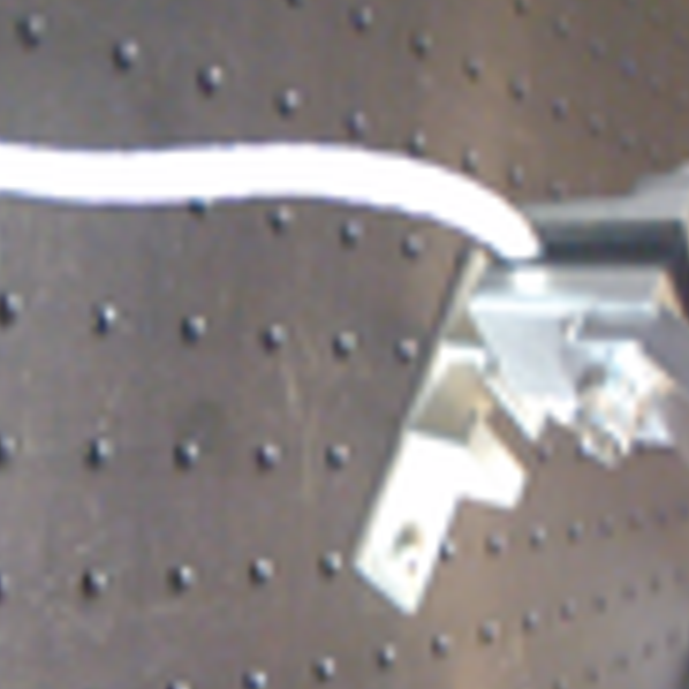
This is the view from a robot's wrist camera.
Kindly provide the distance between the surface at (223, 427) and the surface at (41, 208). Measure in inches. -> Approximately 2.5in.
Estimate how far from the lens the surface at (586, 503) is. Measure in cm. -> Approximately 31.2cm.
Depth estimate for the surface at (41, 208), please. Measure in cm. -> Approximately 17.3cm.
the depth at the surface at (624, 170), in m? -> Approximately 0.321m.
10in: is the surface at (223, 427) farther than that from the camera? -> No.
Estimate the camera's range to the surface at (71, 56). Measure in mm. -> Approximately 176mm.
